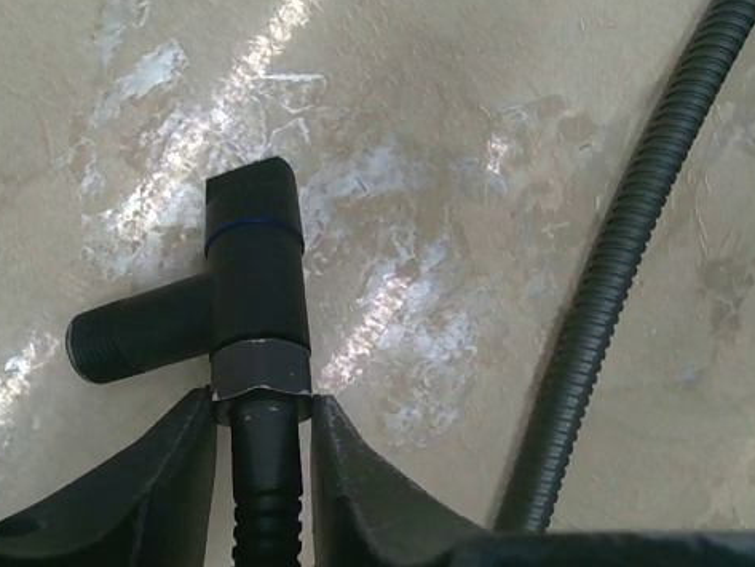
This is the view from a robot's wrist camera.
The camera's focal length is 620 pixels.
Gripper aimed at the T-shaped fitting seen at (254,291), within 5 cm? Yes
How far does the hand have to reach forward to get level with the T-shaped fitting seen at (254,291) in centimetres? 1.8
